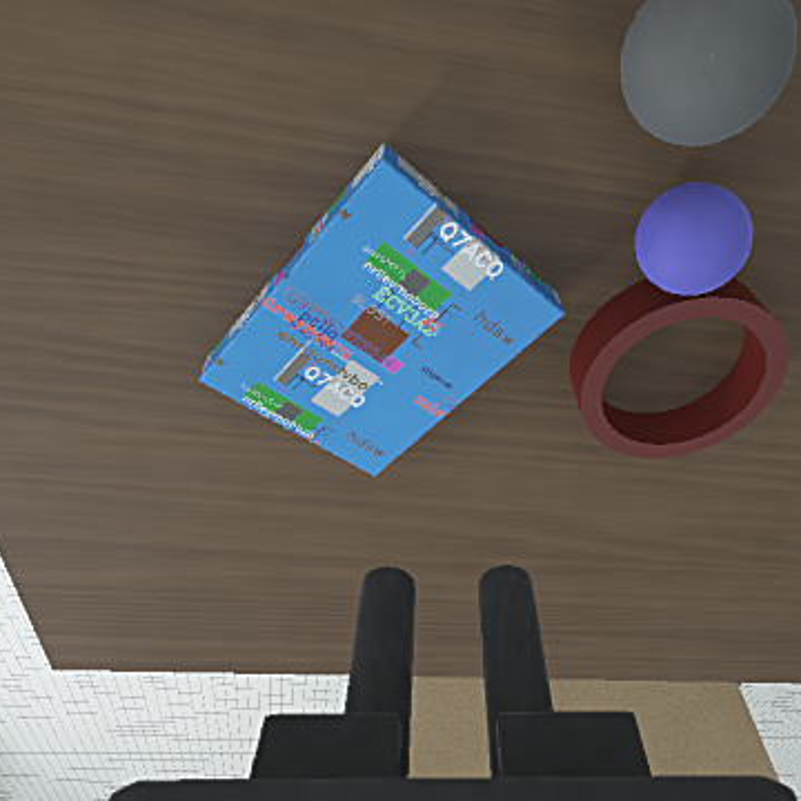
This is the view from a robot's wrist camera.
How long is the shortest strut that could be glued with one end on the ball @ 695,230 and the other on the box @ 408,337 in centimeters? 3.5
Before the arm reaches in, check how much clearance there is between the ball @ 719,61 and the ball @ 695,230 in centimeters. 2.0
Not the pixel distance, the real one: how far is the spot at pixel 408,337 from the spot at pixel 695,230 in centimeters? 12.0
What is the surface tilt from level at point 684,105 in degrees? 35
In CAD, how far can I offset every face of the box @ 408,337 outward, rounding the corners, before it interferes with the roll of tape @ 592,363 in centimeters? 2.3
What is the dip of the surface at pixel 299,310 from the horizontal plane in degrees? 0
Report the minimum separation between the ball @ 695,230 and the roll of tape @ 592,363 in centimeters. 0.5
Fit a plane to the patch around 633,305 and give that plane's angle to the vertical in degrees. 0
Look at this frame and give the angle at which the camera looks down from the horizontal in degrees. 50
